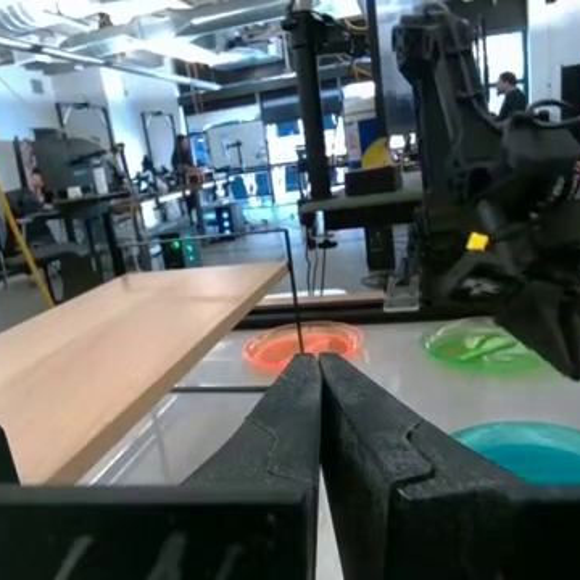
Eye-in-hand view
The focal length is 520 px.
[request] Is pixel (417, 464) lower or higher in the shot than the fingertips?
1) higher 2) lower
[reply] 2
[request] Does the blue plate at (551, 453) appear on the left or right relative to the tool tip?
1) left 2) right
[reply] 2
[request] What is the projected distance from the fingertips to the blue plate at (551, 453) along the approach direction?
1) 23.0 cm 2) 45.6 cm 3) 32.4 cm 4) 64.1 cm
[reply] 1
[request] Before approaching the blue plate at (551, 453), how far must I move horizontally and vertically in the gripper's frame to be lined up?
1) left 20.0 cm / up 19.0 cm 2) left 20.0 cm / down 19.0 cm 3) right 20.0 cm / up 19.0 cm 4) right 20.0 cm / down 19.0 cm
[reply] 4
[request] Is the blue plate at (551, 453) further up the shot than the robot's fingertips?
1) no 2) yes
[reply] 1
